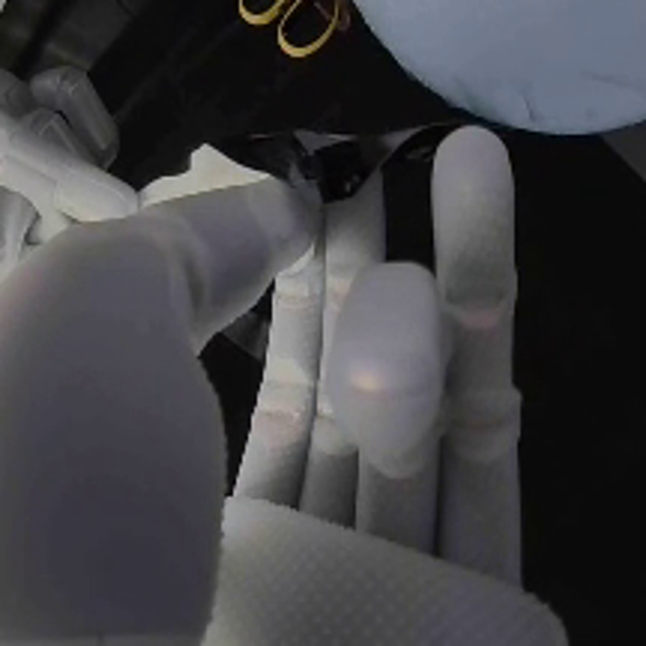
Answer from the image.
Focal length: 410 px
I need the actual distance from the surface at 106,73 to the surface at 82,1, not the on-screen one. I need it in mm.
Best guess: 195 millimetres.
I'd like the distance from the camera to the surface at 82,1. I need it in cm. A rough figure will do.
Looks like 80 centimetres.
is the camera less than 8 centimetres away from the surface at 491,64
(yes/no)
no
